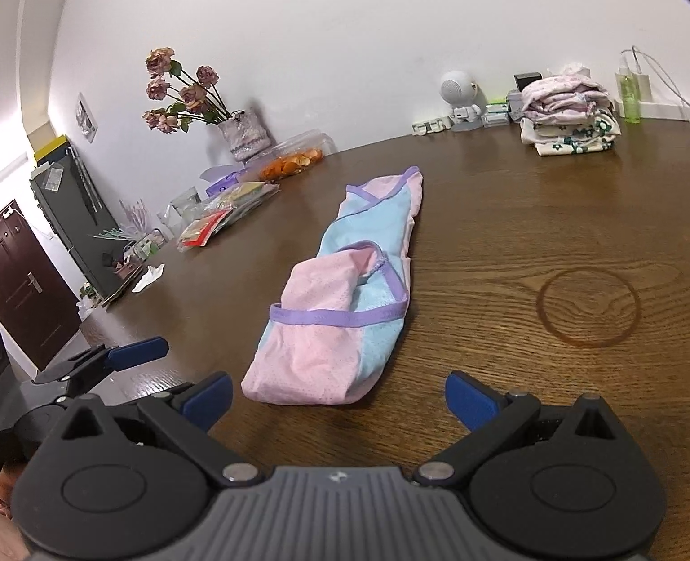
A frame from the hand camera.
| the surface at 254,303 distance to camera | 369 mm |
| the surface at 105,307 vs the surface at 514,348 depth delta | 532 mm |
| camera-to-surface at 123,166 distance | 1823 mm |
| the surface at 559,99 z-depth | 328 mm |
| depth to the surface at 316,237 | 449 mm |
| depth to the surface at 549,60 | 473 mm |
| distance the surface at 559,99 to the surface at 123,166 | 2399 mm |
